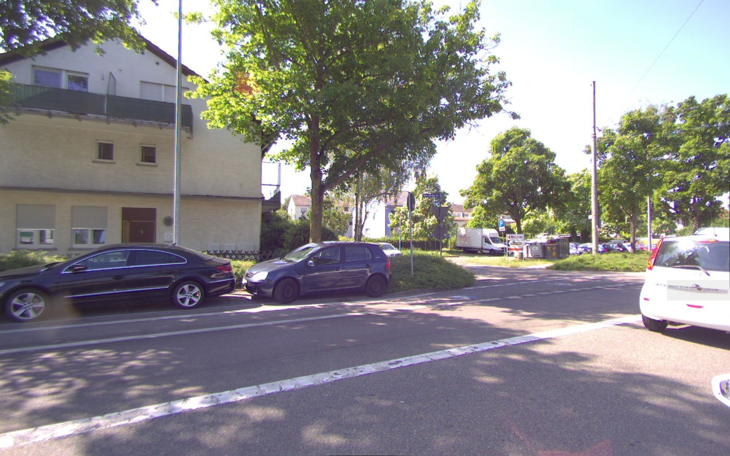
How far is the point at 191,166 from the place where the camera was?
680 inches

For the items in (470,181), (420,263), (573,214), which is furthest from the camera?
(573,214)

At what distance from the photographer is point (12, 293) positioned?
689 cm

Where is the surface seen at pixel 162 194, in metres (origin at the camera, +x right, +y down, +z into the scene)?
(-8.86, -1.50, 16.17)

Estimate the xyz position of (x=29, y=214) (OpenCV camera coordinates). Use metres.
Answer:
(-13.61, -0.63, 15.07)

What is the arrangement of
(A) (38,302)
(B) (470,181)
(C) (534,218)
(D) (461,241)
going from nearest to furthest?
(A) (38,302), (B) (470,181), (D) (461,241), (C) (534,218)

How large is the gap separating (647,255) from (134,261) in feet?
31.1

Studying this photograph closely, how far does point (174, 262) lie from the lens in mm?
8436

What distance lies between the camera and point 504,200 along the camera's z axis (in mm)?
29772

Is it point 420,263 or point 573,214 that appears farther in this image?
point 573,214

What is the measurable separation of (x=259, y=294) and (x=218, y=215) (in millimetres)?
9215

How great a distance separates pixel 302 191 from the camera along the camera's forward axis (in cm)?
1432

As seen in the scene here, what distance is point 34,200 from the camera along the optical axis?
15.1 m

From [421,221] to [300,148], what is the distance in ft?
102

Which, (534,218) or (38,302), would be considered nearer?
(38,302)

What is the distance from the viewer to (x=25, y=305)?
700 cm

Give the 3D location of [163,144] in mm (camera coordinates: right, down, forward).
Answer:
(-9181, -3739, 16831)

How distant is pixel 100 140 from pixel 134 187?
3.17 meters

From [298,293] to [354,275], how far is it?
1.59m

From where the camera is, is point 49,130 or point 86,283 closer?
point 86,283

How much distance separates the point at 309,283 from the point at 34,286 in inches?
212

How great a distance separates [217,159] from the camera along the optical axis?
17.7 meters

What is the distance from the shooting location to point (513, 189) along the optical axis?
92.5 feet
